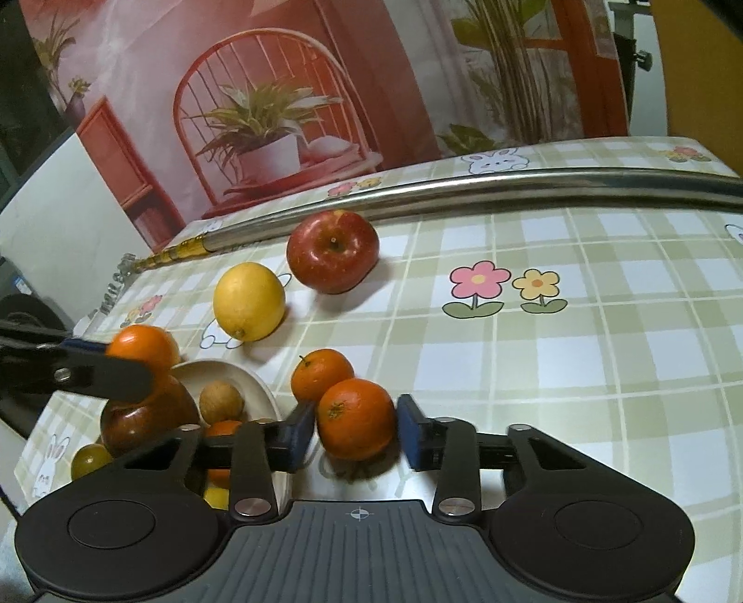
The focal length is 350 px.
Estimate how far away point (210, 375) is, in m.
0.220
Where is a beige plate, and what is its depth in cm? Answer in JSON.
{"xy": [194, 373], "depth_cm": 22.6}
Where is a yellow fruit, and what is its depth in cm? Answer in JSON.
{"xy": [249, 294], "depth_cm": 23.1}
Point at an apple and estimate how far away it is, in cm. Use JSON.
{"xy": [334, 247], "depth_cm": 23.7}
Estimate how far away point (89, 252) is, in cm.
110.5
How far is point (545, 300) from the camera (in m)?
0.187
